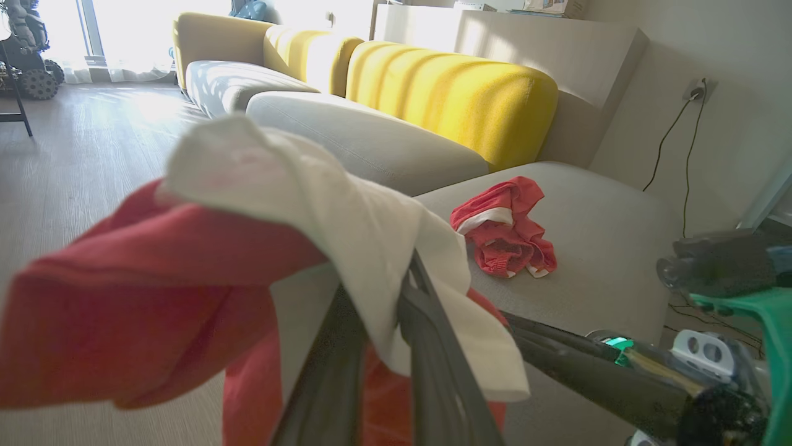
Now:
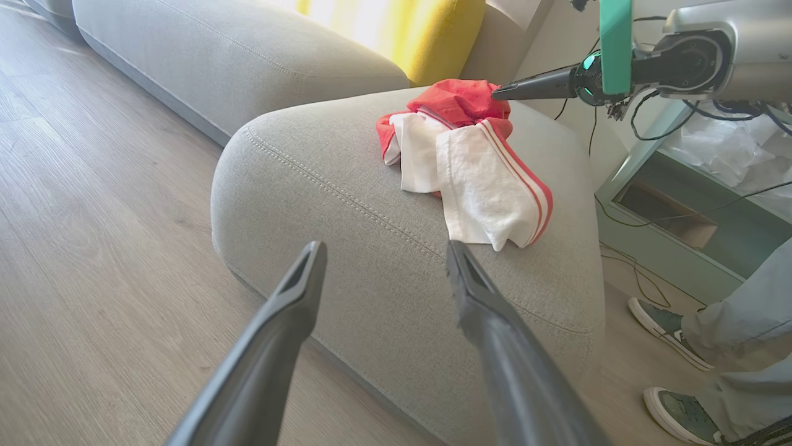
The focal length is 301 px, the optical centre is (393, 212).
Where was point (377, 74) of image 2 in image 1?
[458, 164]
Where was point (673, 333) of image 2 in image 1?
out of view
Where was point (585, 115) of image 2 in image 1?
[682, 183]
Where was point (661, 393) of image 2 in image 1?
out of view
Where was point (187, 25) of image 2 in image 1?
[321, 141]
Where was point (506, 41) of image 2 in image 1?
[582, 120]
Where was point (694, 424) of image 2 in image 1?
out of view
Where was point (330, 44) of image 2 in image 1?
[420, 144]
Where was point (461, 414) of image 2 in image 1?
out of view
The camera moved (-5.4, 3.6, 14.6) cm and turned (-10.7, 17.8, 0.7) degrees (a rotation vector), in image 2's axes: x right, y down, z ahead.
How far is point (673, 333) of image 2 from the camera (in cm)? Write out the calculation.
In image 1: out of view, so can't triangulate
Depth: about 81.3 cm
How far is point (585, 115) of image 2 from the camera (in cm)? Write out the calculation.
In image 1: (682, 183)
Lens distortion: too large to triangulate
Depth: about 112.4 cm
